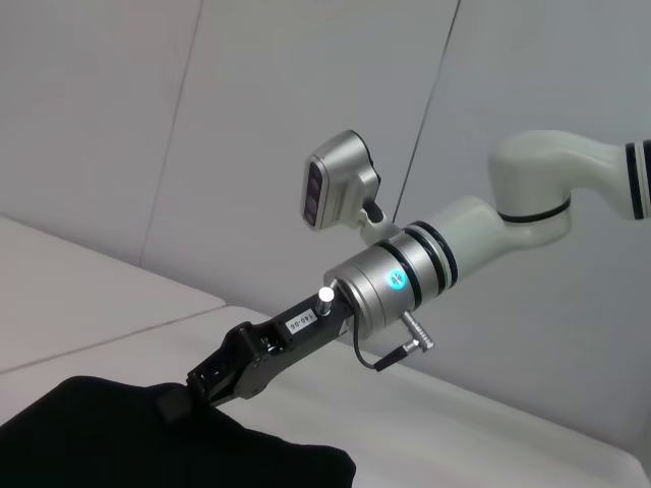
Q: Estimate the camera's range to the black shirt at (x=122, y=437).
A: 44.8cm
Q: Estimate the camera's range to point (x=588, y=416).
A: 78.6cm
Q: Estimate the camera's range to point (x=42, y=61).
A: 96.9cm
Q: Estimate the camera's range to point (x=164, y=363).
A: 61.9cm
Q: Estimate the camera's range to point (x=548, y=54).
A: 76.1cm
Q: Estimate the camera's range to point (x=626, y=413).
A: 77.5cm
